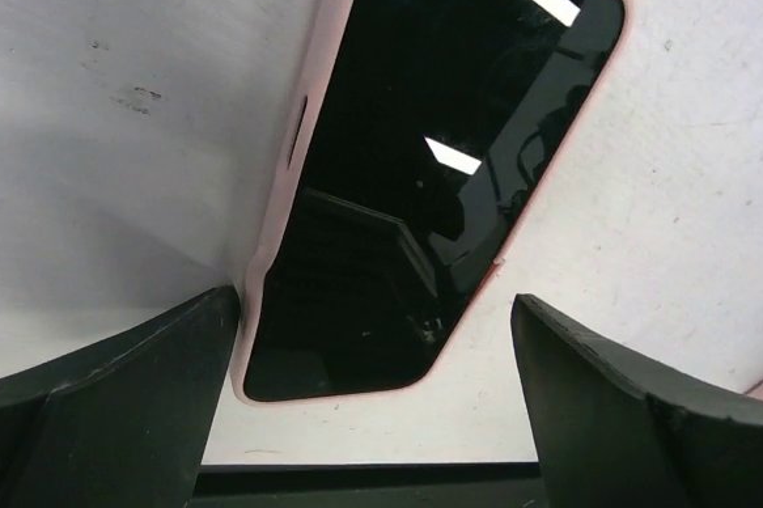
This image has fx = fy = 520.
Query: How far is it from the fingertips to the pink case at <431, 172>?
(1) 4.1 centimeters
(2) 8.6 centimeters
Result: 1
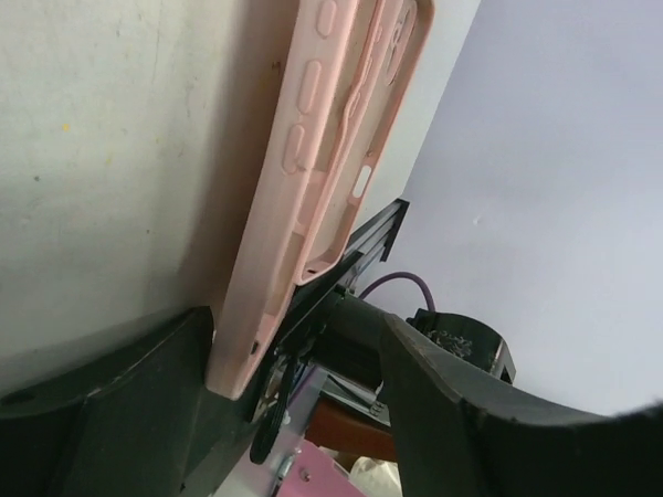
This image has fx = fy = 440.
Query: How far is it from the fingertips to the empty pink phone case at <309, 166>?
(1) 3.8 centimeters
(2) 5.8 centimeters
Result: 2
